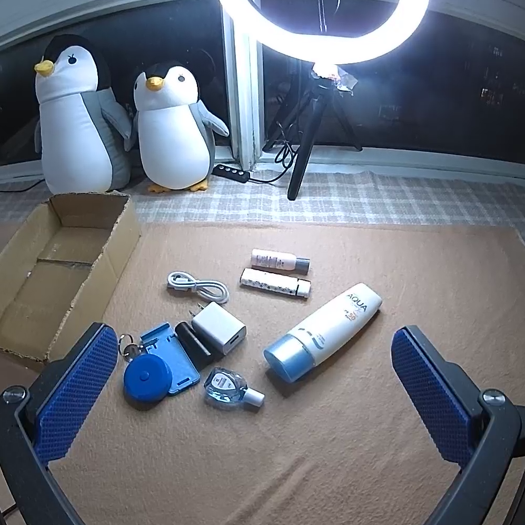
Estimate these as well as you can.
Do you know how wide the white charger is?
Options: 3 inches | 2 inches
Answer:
2 inches
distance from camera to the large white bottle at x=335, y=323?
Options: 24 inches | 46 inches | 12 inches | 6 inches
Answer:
12 inches
